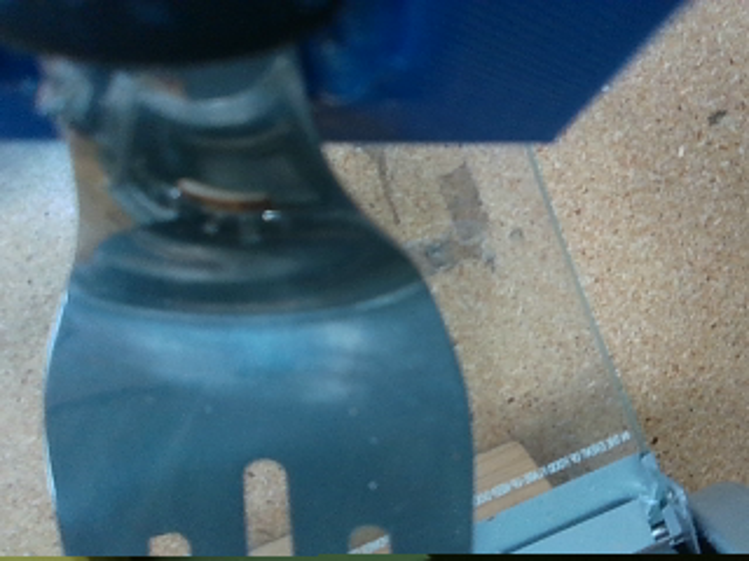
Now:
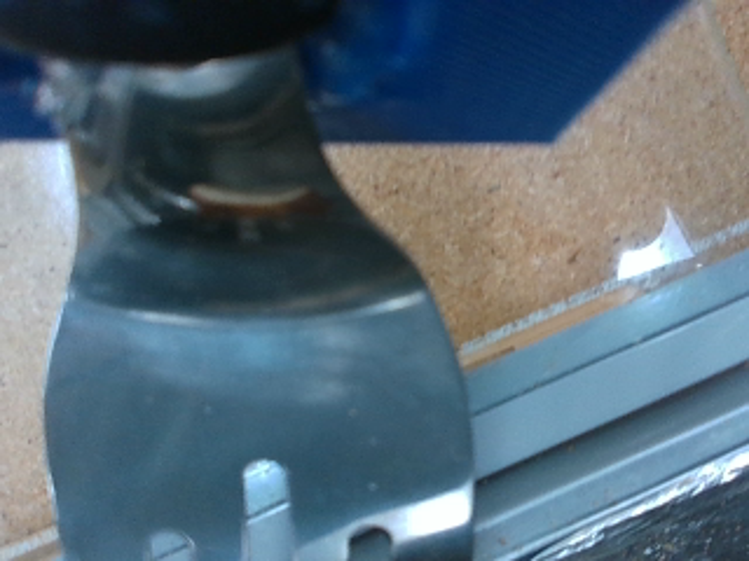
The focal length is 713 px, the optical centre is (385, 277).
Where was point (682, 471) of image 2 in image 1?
out of view
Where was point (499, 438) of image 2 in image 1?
out of view
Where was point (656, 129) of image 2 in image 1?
[546, 304]
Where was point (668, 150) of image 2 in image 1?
[557, 322]
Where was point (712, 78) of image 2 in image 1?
[598, 258]
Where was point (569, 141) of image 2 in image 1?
[466, 314]
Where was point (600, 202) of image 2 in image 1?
[494, 368]
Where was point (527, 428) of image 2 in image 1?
out of view
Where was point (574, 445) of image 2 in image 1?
out of view
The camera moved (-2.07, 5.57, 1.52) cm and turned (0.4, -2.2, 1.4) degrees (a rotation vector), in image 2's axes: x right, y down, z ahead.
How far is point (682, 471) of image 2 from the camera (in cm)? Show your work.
Match in image 1: out of view, so can't triangulate
Estimated depth ~ 15.4 cm
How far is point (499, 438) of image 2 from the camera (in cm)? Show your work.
Match in image 1: out of view, so can't triangulate
Estimated depth ~ 16.2 cm
